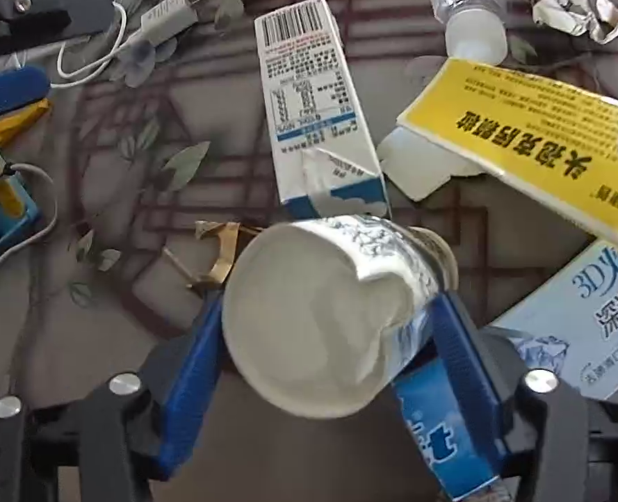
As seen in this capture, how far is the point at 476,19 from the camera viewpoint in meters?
0.175

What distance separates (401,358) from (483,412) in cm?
3.1

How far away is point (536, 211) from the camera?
0.559ft

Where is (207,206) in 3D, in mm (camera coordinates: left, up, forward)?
(56, 24, 230)

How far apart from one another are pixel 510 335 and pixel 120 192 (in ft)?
0.778

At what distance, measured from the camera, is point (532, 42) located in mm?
193

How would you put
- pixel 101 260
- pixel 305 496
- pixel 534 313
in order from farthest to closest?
pixel 101 260 > pixel 305 496 > pixel 534 313

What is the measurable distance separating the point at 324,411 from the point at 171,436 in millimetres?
41

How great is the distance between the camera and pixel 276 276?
0.348ft

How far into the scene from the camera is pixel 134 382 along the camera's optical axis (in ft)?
0.265

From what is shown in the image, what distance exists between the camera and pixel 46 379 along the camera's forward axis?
0.235m

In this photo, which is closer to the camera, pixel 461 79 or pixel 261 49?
pixel 461 79

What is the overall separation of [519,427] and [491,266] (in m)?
0.112

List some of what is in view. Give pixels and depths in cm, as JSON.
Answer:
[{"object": "crumpled paper cup", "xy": [330, 311], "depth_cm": 10.4}]

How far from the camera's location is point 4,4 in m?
0.079

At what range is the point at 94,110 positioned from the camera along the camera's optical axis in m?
0.300

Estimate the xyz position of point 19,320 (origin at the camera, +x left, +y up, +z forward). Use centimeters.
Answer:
(21.1, -5.9, 25.9)

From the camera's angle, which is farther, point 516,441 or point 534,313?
point 534,313
